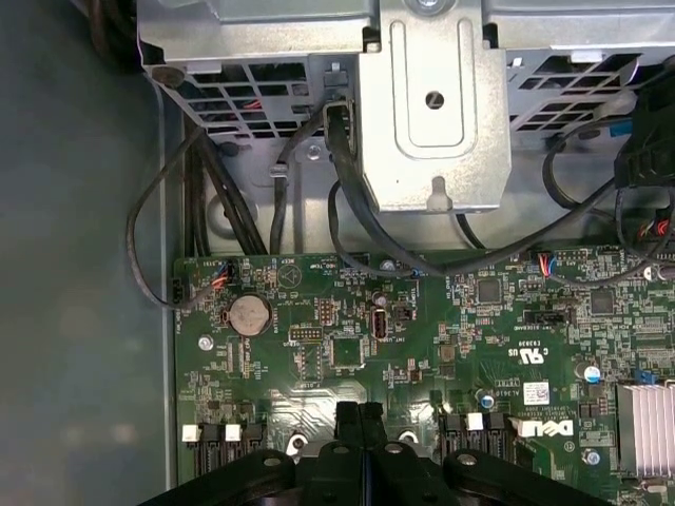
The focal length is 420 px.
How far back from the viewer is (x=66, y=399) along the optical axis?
0.134 m

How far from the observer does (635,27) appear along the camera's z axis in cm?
13.9

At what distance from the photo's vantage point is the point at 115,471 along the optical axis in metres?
0.162

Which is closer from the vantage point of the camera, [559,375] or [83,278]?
[83,278]

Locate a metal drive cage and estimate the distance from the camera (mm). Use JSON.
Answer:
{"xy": [432, 105], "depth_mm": 137}

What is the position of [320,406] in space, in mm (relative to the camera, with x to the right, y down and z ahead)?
(-8, 76, 213)

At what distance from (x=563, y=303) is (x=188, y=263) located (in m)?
0.194

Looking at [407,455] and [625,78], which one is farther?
[625,78]

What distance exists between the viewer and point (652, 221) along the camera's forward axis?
211 millimetres

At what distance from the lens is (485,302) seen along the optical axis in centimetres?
21.4

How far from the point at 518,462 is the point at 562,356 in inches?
2.25

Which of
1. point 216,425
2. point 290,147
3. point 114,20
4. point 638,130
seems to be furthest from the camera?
point 290,147

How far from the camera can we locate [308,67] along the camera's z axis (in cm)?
14.7

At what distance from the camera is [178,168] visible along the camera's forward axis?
8.94 inches

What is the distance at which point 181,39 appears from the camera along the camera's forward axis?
0.455 ft

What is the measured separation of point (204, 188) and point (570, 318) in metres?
0.206

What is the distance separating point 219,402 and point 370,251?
0.110 meters

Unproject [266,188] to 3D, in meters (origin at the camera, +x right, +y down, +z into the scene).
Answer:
(-0.039, -0.039, 0.235)
